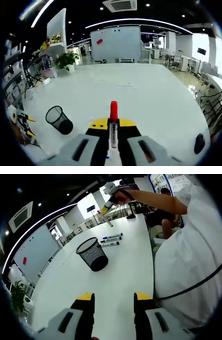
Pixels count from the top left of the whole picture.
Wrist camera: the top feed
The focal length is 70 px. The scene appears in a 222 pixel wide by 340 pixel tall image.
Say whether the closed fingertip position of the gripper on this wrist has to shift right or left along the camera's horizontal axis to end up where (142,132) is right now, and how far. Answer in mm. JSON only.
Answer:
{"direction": "right", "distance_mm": 86}

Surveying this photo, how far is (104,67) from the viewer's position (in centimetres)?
88.4

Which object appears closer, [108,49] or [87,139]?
[87,139]

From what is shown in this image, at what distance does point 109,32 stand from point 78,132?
133.0 cm

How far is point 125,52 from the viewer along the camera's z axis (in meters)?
1.15

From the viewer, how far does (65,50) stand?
0.95 metres

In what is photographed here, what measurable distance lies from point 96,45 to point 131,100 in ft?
4.01

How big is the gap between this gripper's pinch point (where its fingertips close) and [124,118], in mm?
164

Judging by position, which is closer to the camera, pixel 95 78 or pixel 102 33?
pixel 95 78

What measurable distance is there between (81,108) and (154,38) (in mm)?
7464

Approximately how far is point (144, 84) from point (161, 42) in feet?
23.04

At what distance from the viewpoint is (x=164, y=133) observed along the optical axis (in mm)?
170

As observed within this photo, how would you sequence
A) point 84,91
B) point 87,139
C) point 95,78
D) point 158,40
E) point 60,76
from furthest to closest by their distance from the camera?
point 158,40, point 60,76, point 95,78, point 84,91, point 87,139

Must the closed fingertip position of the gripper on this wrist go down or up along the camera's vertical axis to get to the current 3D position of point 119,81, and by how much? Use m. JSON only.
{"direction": "up", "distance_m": 0.068}

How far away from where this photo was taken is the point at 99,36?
108.7cm

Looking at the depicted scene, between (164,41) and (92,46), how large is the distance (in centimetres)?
655.6

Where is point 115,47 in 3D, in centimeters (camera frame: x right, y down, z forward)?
(0.2, -61.6, 113.9)

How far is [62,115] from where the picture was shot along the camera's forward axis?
0.610ft

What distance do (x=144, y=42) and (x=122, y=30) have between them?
6.978 feet

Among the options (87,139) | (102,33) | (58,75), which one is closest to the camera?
(87,139)

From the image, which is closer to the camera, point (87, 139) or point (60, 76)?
point (87, 139)

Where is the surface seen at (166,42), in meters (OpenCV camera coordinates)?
(4.288, -3.365, 4.204)

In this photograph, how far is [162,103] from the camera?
301 mm

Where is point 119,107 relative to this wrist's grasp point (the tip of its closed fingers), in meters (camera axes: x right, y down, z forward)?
(0.008, 0.057, 0.192)

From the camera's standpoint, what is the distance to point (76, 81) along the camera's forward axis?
0.61 meters

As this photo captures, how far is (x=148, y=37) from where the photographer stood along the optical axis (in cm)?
235.4

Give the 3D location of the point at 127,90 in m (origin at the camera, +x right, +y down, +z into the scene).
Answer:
(0.075, 0.047, 0.426)
